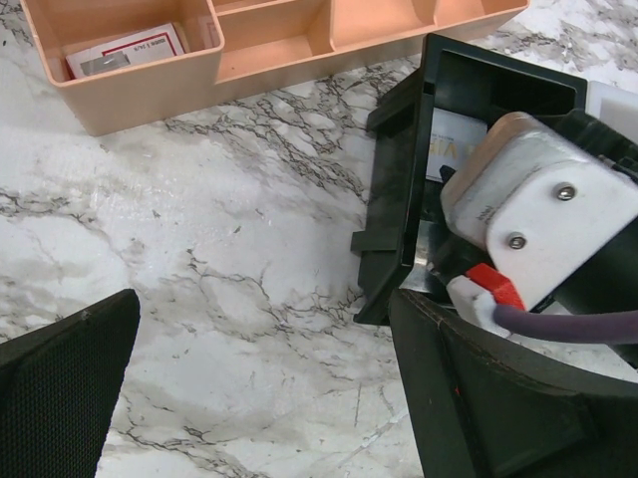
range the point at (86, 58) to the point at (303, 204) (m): 0.170
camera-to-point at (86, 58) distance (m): 0.260
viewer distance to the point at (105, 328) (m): 0.115
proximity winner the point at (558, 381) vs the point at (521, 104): point at (558, 381)
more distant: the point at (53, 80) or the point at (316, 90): point at (316, 90)
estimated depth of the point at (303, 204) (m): 0.314
